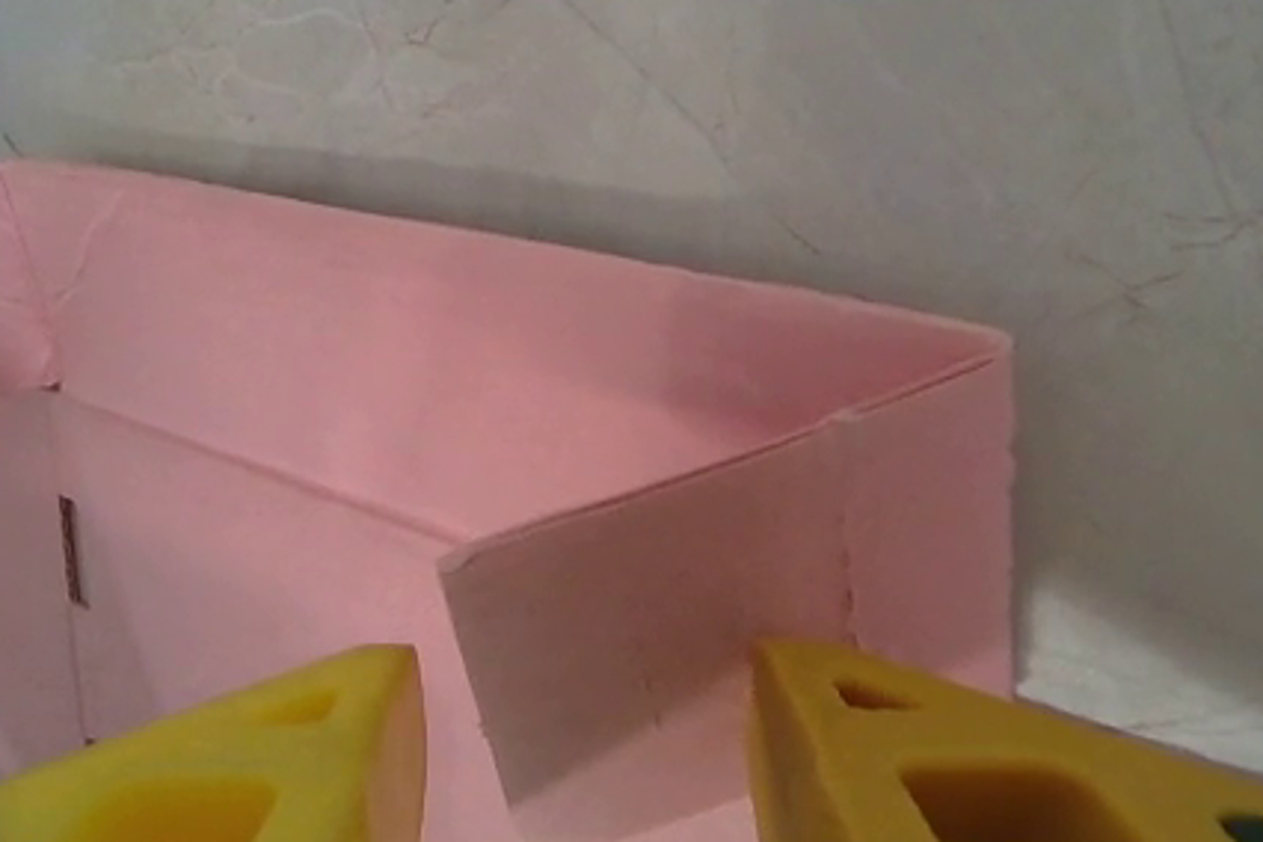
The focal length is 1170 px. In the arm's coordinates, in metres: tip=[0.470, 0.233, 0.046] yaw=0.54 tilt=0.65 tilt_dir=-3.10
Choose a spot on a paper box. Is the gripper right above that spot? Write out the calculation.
Paper box: at (727, 502)
Where the gripper would land: (583, 707)
Gap right in the picture: about 0.009 m
Gap up in the picture: about 0.018 m
Picture right, in the arm's axes = (cos(yaw), sin(yaw)) = (cos(0.54), sin(0.54)) = (0.858, 0.514)
Picture up, in the arm's axes = (-sin(yaw), cos(yaw)) = (-0.514, 0.858)
Move = gap right * picture right + gap up * picture up = 0.009 * (0.858, 0.514) + 0.018 * (-0.514, 0.858) = (-0.002, 0.020) m
New position = tip + move = (0.470, 0.233) + (-0.002, 0.020) = (0.468, 0.253) m
Distance to move = sqrt((-0.002)^2 + 0.020^2) = 0.02010 m
Lined up (within 0.02 m)? 0.02010 >= 0.02, so no
